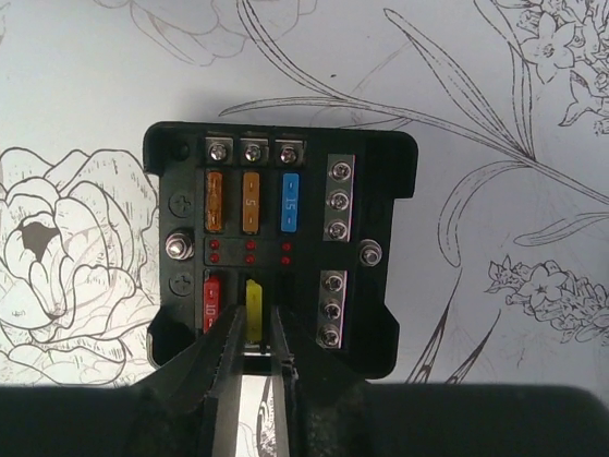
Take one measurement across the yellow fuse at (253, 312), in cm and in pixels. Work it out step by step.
Physical span ~ 2.4 cm
Edges: (253, 343), (254, 280)
Apparent span = sqrt((254 - 253)**2 + (343 - 280)**2) = 63 px
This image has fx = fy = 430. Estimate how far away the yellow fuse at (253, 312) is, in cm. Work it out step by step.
Depth = focal length * physical span / apparent span = 430 * 2.4 / 63 = 16.4 cm
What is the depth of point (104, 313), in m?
0.182
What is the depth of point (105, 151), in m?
0.168
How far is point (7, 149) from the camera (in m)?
0.168
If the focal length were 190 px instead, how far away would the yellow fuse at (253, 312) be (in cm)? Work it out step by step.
Depth = focal length * physical span / apparent span = 190 * 2.4 / 63 = 7.2 cm
